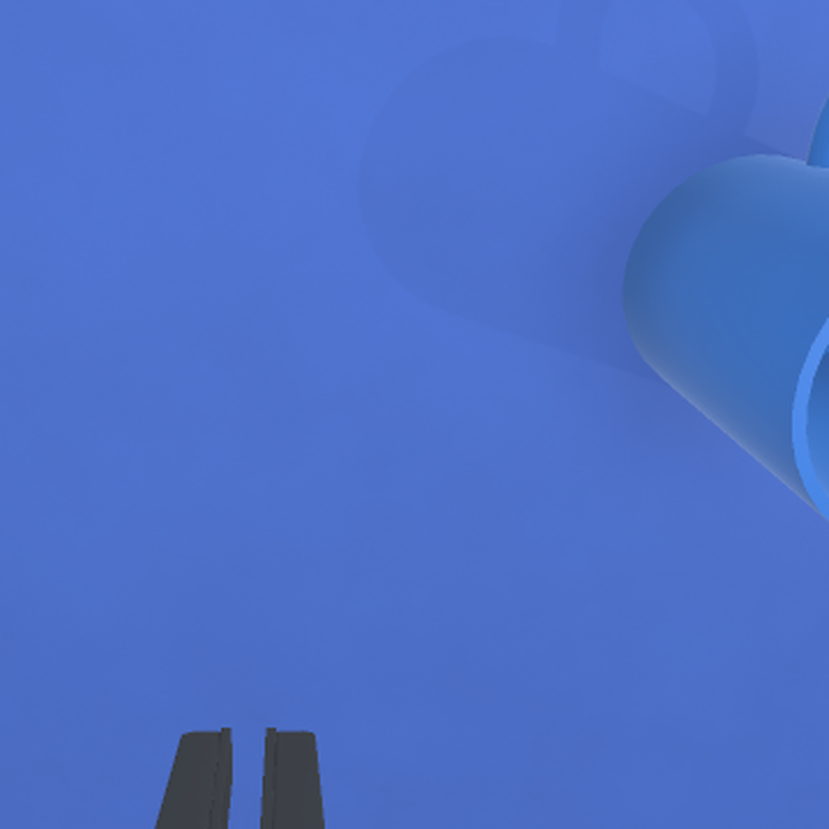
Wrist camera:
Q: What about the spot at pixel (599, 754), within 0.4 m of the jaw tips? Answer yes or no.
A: Yes
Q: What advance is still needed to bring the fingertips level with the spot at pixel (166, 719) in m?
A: 0.158
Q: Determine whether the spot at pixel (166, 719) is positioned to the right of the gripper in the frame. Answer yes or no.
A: No
